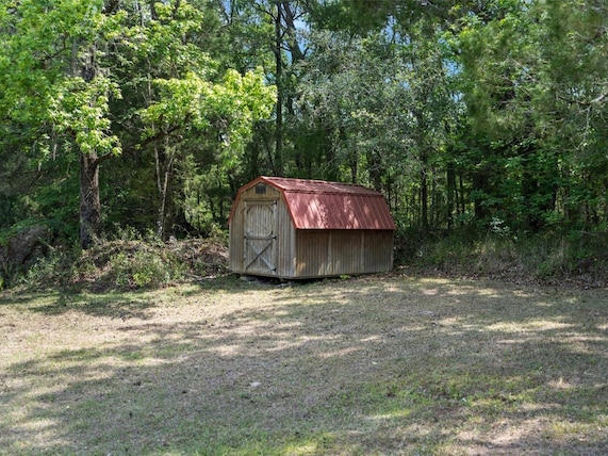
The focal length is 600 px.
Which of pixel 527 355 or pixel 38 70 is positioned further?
pixel 38 70

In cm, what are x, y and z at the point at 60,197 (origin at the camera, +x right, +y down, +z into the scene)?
(-745, -93, 1845)

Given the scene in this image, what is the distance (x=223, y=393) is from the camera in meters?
5.82

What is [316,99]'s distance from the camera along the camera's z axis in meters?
18.1

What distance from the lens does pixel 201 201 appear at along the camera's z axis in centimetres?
2152

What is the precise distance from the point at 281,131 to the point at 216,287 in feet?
28.2

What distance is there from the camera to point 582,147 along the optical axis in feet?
29.7

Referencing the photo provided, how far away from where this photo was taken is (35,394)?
233 inches

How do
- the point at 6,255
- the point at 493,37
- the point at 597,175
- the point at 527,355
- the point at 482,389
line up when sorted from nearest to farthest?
the point at 482,389
the point at 527,355
the point at 493,37
the point at 597,175
the point at 6,255

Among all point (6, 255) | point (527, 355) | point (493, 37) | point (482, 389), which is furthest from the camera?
point (6, 255)

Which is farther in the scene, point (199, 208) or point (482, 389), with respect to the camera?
point (199, 208)

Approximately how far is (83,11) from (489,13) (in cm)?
1040

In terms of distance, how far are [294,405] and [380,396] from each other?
0.79 meters

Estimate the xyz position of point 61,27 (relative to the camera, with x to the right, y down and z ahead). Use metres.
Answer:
(-3.94, -3.26, 9.81)

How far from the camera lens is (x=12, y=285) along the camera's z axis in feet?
51.2

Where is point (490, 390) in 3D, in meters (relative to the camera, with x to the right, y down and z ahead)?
(1.66, 1.45, 5.37)

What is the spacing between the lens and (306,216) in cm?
1381

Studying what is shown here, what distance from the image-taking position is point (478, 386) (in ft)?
18.1

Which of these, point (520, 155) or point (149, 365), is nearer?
point (149, 365)

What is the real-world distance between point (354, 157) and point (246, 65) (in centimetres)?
789

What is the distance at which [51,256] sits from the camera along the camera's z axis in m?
15.5

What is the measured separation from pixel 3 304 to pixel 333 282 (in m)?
6.99

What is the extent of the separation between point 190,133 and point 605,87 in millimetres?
11914
